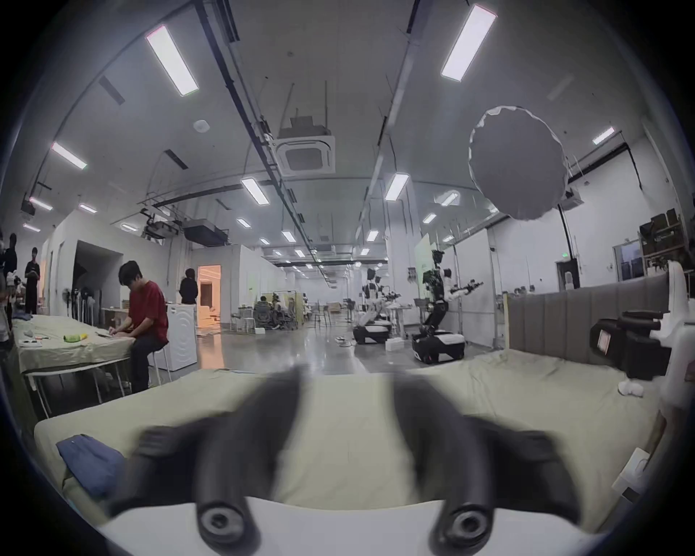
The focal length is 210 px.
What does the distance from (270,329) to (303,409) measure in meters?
6.53

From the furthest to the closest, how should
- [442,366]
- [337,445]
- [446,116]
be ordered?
1. [446,116]
2. [442,366]
3. [337,445]

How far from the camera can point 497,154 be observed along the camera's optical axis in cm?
105.8

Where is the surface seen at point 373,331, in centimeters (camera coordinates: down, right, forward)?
(107.1, 51.3, 407.7)

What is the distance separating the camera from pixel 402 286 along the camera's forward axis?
6471 millimetres

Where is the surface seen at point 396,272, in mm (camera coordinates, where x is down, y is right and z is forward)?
(-233, 1600, 6581)

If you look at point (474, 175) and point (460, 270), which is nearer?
point (474, 175)

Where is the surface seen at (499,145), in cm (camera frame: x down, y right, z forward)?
(-96.1, 109.3, 100.3)

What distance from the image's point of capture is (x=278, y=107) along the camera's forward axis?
3.61 meters

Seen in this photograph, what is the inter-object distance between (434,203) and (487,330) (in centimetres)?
666.1

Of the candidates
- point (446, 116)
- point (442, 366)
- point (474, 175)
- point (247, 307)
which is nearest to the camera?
point (442, 366)

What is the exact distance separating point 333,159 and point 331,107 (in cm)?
210.6

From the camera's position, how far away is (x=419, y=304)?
392.5 cm

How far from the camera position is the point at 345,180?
6.96 m

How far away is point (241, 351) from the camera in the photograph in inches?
141.19

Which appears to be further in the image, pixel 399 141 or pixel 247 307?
pixel 247 307

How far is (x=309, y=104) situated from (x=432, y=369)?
5524 mm

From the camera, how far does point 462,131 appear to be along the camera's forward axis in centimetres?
413.2

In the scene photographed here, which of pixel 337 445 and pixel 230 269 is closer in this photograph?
pixel 337 445

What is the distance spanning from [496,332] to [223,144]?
7496 millimetres

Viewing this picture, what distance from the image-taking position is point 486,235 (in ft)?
8.26

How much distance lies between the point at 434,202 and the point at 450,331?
19.653 feet

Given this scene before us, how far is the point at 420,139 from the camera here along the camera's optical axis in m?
4.76
